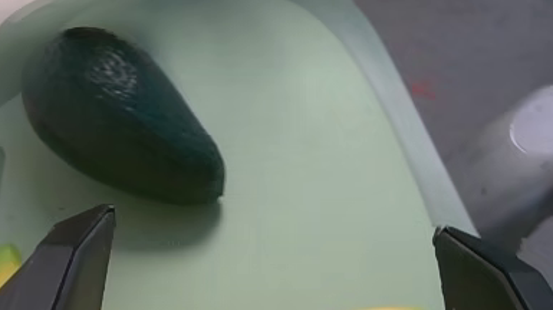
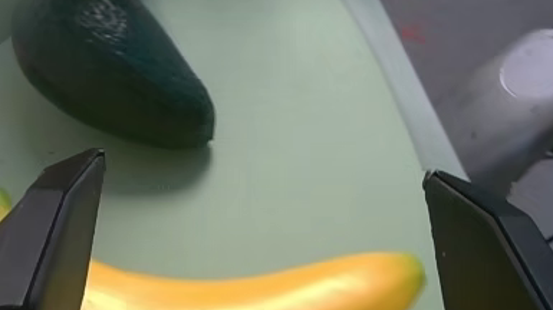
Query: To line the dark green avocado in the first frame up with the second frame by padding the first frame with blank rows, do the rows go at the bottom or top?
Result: bottom
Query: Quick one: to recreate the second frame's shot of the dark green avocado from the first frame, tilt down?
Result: yes
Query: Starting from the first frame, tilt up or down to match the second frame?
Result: down
